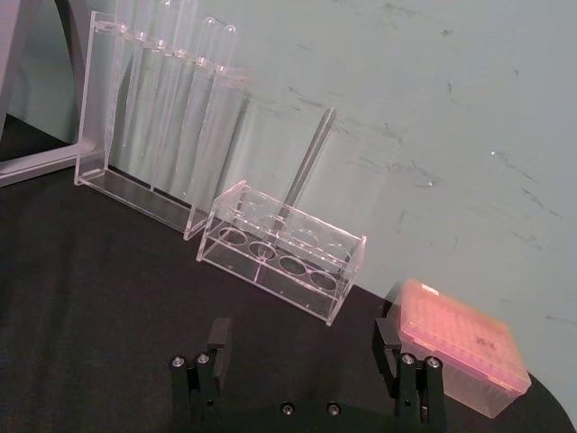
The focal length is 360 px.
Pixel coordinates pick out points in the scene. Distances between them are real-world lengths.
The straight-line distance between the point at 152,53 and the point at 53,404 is 0.35 m.
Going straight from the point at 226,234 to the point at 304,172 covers 0.11 m.
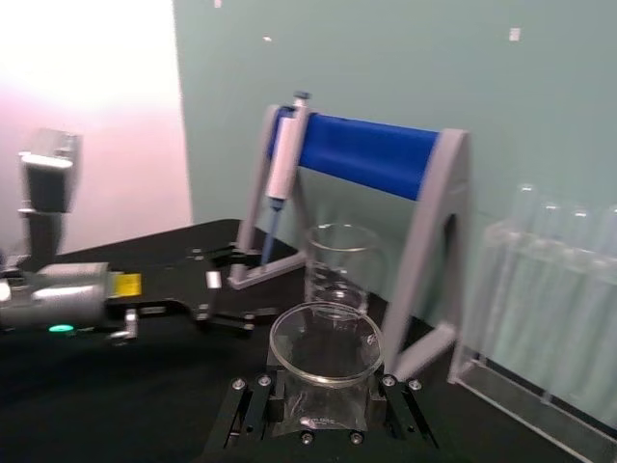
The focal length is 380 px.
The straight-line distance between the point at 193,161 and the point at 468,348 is 0.83 m.
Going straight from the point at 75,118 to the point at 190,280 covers 0.71 m.
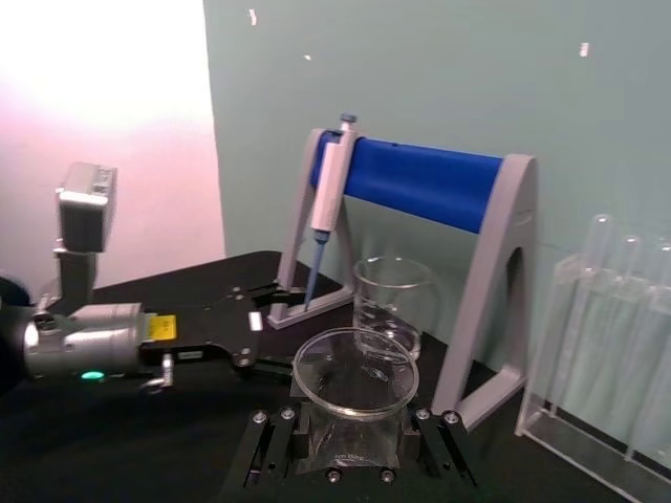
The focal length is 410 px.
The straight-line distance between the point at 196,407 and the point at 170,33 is 0.79 m.
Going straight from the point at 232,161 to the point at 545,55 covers 0.72 m.
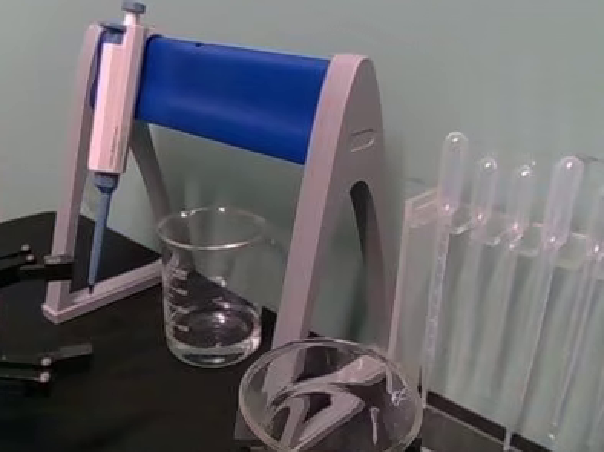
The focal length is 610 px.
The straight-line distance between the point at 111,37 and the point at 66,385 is 0.28 m.
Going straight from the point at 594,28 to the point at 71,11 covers 0.59 m.
